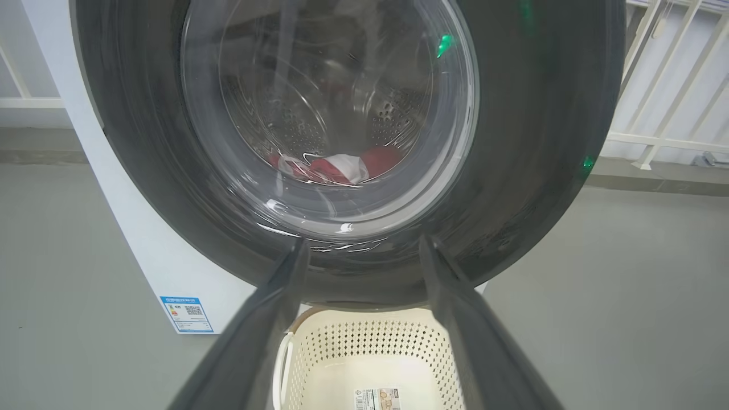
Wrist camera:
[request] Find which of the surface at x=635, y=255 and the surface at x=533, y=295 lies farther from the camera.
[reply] The surface at x=635, y=255
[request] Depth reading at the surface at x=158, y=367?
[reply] 20.4 inches
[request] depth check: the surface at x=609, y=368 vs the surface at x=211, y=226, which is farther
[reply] The surface at x=609, y=368
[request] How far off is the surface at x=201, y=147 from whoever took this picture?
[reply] 13.6 inches
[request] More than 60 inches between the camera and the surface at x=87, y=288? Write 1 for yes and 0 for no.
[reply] 0
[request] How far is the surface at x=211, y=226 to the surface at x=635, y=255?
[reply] 47.4 inches
